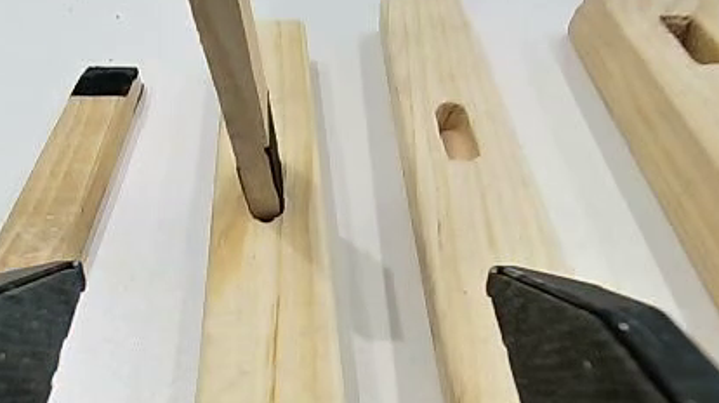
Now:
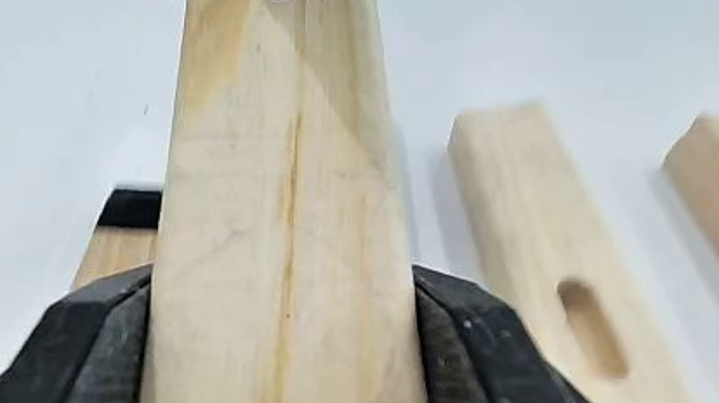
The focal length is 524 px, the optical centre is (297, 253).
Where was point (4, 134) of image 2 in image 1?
out of view
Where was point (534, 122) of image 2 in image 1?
out of view
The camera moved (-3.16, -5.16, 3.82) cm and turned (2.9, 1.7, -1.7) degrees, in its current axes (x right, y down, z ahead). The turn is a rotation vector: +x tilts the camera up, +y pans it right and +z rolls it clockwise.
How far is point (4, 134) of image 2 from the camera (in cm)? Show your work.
Same point in image 1: out of view, so can't triangulate
Depth ~ 24.8 cm
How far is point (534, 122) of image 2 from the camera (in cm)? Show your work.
Same point in image 1: out of view, so can't triangulate
Depth ~ 21.3 cm
